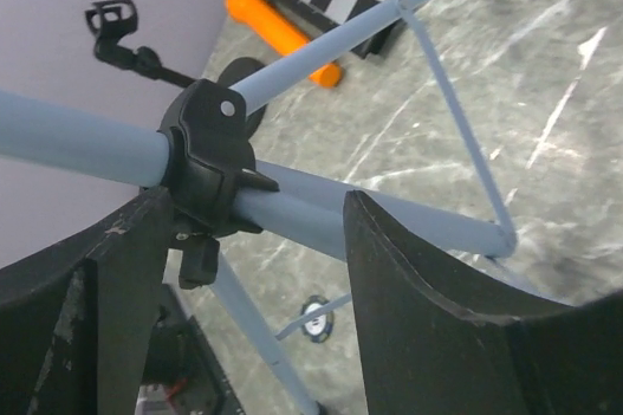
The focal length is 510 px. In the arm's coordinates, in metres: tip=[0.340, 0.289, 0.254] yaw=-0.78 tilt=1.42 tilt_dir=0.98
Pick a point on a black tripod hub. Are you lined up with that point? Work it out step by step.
Black tripod hub: at (207, 149)
Where the gripper would land if lowered straight down: (297, 208)
Gap right in the picture ≈ -0.017 m
Gap up in the picture ≈ 0.020 m
Picture right, in the arm's axes = (cos(yaw), sin(yaw)) = (cos(-0.78), sin(-0.78)) = (0.711, -0.703)
Picture up, in the arm's axes = (-sin(yaw), cos(yaw)) = (0.703, 0.711)
Move = gap right · picture right + gap up · picture up = -0.017 · (0.711, -0.703) + 0.020 · (0.703, 0.711) = (0.002, 0.026) m
Target = tip + move = (0.340, 0.289) + (0.002, 0.026) = (0.342, 0.315) m
Length of the move = √(0.002² + 0.026²) = 0.026 m
Lined up (within 0.02 m)? 0.026 ≥ 0.02, so no
